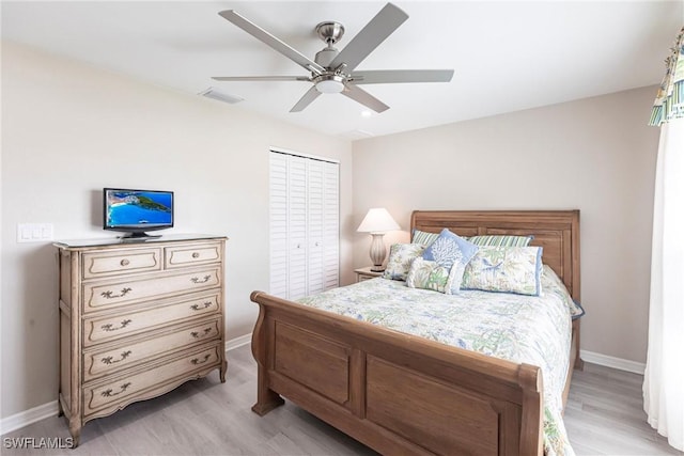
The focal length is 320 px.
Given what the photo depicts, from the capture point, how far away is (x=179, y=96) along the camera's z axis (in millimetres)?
2844

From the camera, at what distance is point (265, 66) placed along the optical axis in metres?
2.36

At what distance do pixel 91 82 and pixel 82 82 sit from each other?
2.1 inches

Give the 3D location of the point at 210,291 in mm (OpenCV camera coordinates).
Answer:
(-1059, 506, 2553)

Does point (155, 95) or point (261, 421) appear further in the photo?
point (155, 95)

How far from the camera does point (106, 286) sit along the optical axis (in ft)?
6.65

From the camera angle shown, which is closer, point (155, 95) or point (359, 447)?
point (359, 447)

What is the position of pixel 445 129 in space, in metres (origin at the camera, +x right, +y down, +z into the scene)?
(1.23, -1.17, 3.79)

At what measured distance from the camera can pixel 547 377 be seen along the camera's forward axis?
4.70 feet

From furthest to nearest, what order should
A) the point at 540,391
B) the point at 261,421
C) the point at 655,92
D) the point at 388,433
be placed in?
the point at 655,92, the point at 261,421, the point at 388,433, the point at 540,391

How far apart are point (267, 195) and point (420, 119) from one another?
6.35 feet

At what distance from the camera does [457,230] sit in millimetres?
3592

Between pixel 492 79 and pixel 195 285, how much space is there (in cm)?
286

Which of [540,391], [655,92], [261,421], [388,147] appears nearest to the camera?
[540,391]

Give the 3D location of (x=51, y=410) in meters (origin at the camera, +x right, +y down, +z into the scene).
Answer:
(-2.00, 1.26, 2.19)

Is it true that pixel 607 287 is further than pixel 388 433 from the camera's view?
Yes

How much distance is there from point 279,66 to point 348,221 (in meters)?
2.68

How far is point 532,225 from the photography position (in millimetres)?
3145

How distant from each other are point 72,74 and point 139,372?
215 cm

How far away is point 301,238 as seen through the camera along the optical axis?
13.2ft

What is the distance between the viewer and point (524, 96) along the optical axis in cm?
291

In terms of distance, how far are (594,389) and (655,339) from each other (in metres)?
0.74

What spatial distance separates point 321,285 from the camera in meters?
4.31
